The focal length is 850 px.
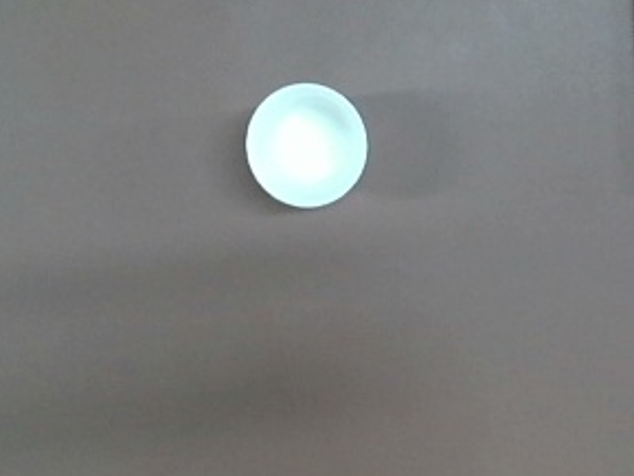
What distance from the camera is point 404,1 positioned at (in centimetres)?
60.1

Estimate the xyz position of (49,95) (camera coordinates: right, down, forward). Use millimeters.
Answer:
(-187, -100, 629)

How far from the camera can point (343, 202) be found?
623 mm

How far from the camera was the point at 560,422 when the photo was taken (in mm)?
633

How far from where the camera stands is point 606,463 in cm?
63.4

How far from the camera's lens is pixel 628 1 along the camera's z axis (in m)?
0.588

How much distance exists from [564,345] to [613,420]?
0.072 meters

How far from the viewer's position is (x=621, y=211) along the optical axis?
60.8 centimetres

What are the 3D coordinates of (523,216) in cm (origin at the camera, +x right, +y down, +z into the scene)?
(15.3, -1.6, 61.4)

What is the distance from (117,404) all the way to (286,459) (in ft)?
0.440

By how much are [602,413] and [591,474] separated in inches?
2.00

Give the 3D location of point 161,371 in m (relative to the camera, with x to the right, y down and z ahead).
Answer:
(-0.115, 0.101, 0.651)

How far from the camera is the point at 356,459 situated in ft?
2.129

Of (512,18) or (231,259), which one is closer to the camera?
(512,18)

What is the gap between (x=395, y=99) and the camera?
0.611 m

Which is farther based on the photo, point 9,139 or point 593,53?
point 9,139

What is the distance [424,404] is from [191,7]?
0.334 meters

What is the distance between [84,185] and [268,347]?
0.178m

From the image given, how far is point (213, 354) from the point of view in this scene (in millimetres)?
646

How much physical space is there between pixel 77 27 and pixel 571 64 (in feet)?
1.147

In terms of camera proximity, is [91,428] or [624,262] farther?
[91,428]
